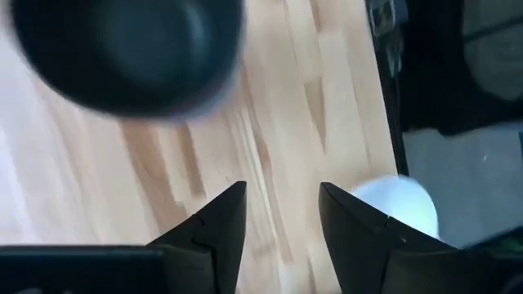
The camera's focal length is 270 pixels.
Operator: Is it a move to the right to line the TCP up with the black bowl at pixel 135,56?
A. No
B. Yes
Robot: A.
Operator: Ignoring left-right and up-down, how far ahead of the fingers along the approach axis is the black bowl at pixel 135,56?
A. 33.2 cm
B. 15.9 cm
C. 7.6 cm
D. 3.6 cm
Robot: B.
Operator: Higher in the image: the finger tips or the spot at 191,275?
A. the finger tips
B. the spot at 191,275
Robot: A.
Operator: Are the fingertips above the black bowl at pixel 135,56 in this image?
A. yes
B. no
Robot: B.
